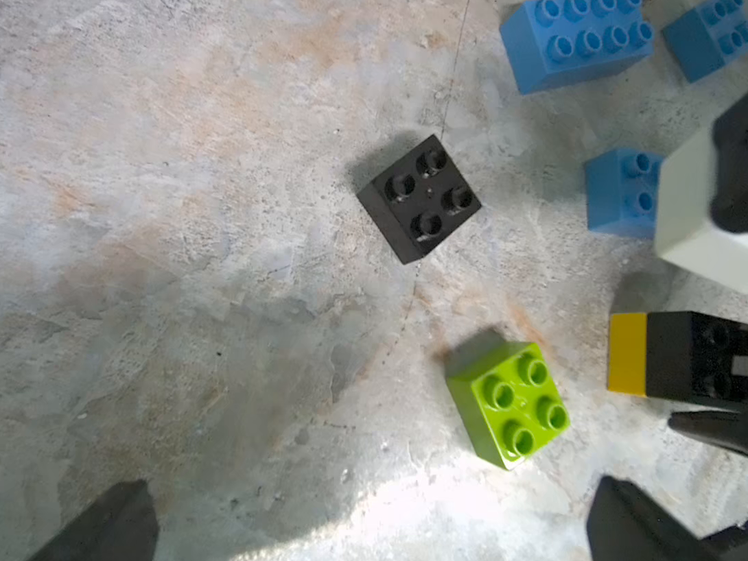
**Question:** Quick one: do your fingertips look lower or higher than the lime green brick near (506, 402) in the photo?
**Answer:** lower

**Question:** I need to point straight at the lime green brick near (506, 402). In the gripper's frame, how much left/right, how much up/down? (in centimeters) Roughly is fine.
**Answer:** right: 5 centimeters, then down: 3 centimeters

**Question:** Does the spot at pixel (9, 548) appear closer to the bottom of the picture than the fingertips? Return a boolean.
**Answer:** true

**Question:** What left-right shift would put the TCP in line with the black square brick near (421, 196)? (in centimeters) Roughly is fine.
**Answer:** right: 2 centimeters

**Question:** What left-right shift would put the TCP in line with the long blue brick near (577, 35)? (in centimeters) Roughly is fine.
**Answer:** right: 9 centimeters

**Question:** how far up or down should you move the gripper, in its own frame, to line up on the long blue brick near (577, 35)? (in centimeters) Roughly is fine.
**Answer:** up: 7 centimeters

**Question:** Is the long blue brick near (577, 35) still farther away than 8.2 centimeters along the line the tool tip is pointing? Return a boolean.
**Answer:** true

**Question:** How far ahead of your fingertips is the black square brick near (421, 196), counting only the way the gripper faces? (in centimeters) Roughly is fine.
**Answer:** approx. 9 centimeters

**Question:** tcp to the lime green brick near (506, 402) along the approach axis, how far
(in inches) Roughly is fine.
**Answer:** approx. 2 inches

